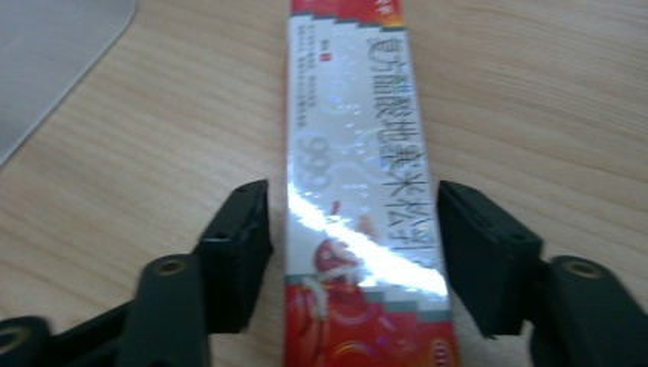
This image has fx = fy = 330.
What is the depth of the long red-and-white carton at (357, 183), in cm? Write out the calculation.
Real size ≈ 3.5 cm
Edge pixels: (286, 183), (430, 183)
Size in the image = 430 − 286 = 144 px
Depth = focal length × real size / size in the image = 330 × 3.5 / 144 = 8.0 cm
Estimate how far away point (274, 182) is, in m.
0.118
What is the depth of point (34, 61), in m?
0.140
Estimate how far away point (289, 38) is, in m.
0.115
